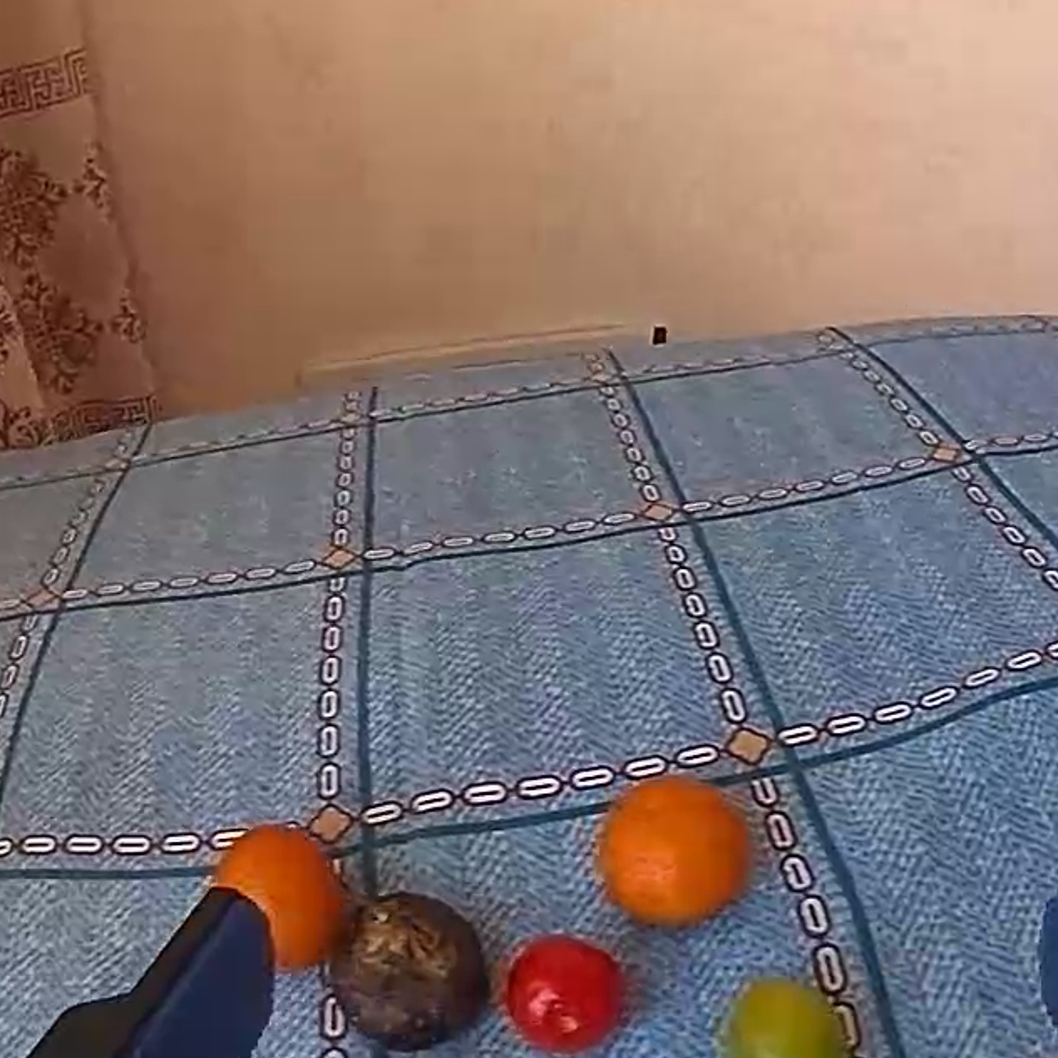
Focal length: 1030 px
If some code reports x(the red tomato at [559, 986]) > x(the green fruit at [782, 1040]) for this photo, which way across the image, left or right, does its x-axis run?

left

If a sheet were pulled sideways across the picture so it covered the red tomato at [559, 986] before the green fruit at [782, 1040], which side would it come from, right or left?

left

